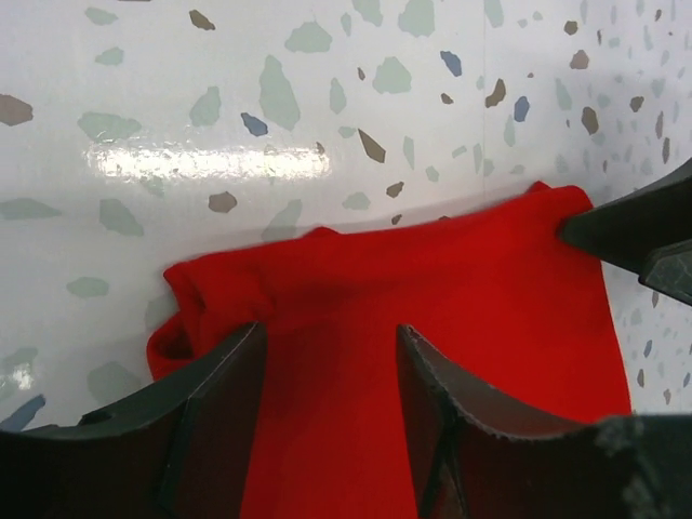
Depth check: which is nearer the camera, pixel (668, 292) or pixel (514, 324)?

pixel (668, 292)

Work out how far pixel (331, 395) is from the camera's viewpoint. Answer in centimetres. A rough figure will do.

about 17 cm

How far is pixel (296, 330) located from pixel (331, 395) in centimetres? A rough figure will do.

about 3 cm

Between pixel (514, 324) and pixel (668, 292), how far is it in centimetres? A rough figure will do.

about 7 cm

